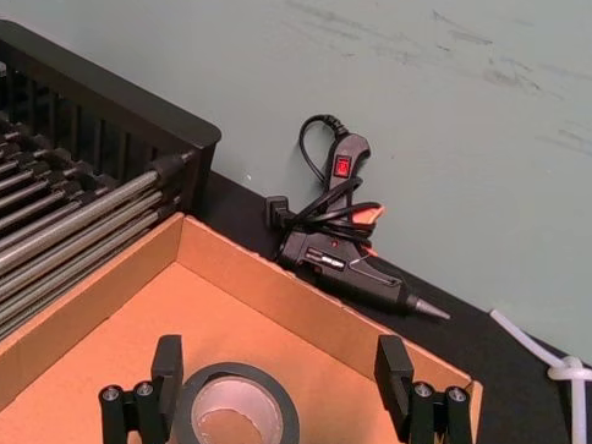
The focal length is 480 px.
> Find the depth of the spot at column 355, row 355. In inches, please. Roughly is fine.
Along the camera's viewing axis, the spot at column 355, row 355 is 11 inches out.
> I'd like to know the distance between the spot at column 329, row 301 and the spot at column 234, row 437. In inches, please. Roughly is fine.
The real-world distance between the spot at column 329, row 301 and the spot at column 234, row 437 is approximately 4 inches.
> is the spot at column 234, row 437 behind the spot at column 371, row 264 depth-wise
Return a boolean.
false
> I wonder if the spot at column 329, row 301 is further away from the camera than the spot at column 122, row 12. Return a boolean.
false
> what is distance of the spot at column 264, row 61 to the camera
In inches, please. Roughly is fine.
By my estimate, the spot at column 264, row 61 is 14 inches from the camera.
